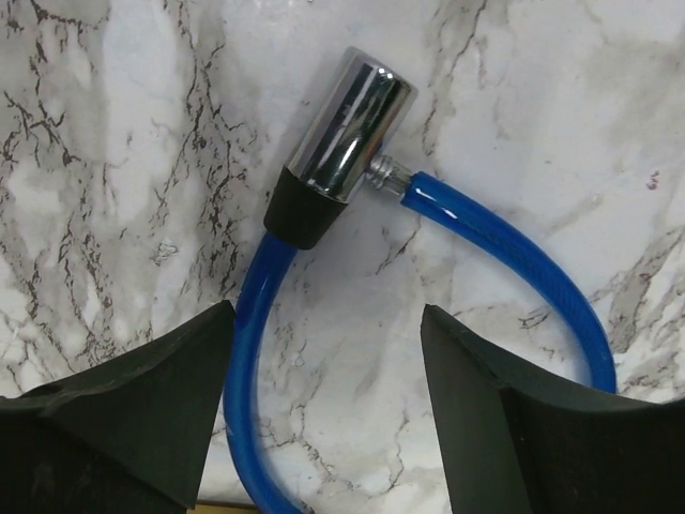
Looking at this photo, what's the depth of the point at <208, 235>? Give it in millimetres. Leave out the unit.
152
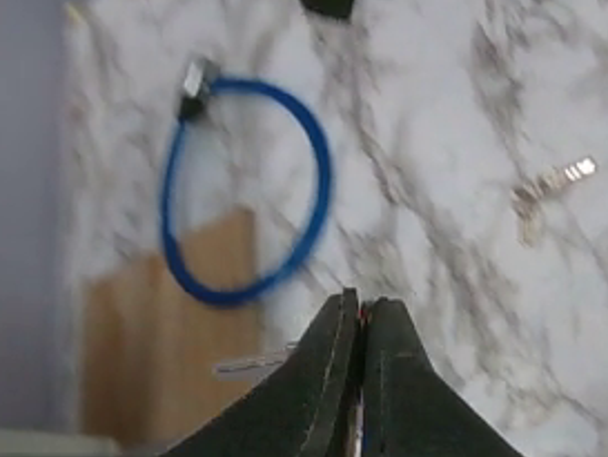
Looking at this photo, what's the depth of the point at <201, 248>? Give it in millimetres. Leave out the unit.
754
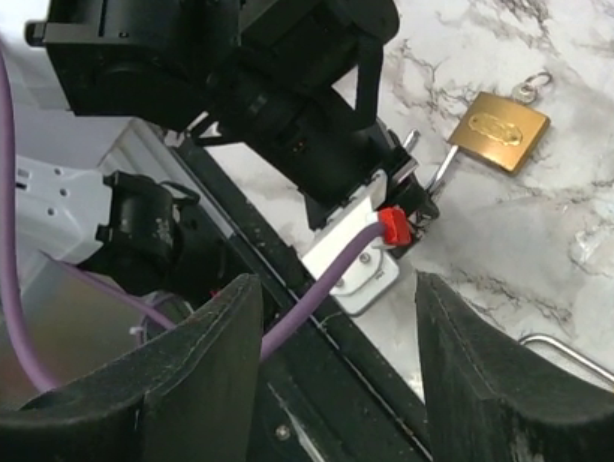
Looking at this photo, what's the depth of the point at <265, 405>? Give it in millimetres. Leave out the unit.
509
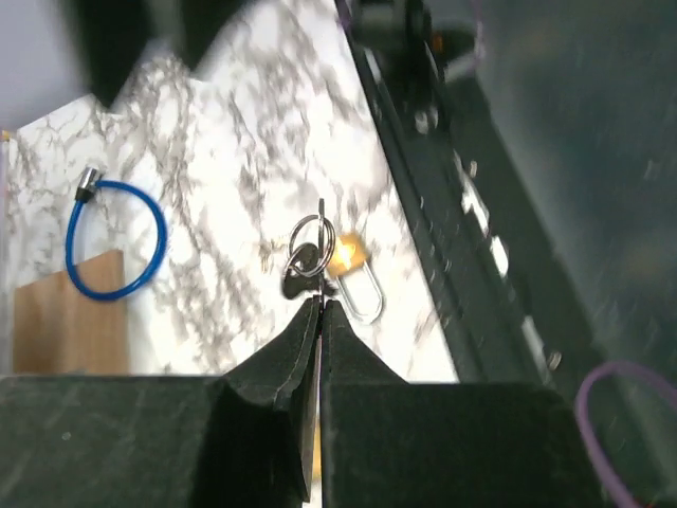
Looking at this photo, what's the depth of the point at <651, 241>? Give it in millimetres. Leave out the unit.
436
